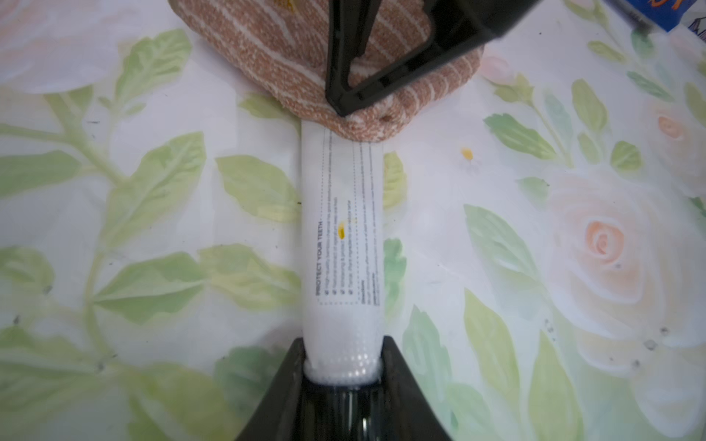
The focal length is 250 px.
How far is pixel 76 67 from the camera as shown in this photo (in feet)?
0.395

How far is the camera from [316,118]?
0.128 metres

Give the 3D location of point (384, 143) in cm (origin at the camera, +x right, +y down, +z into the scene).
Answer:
(2.1, -3.8, 14.0)

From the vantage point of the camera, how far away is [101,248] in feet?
0.316

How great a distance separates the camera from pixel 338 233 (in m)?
0.109

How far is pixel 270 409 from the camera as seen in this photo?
0.064m

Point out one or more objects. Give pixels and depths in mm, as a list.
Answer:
- table (573, 248): 141 mm
- white toothpaste tube (344, 236): 108 mm

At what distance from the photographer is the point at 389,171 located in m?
0.135

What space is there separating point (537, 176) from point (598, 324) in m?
0.081

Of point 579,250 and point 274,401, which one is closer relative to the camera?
point 274,401

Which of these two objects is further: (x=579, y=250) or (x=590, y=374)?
(x=579, y=250)

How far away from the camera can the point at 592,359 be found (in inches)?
4.72

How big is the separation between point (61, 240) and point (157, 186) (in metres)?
0.037

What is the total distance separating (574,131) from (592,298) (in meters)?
0.113

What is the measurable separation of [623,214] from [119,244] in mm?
273

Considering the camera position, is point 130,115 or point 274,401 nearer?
point 274,401

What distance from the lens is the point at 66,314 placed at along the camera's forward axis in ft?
0.287

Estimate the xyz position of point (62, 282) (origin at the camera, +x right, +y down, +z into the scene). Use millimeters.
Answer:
(-105, 23, 90)
